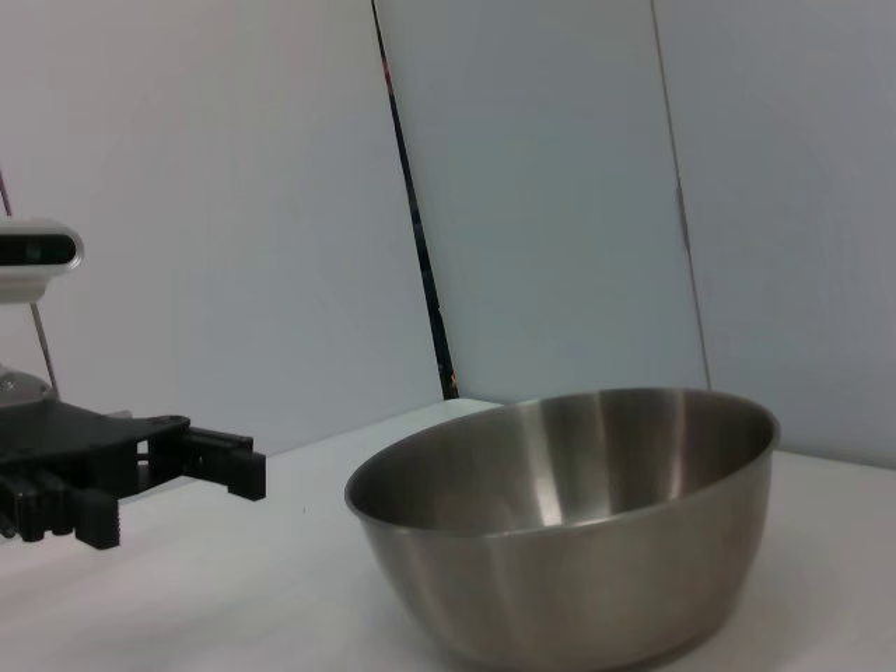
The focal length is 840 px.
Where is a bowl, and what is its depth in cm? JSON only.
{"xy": [564, 532], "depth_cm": 33.9}
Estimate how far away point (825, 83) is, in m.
0.532
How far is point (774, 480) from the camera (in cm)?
58.9
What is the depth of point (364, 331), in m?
0.959
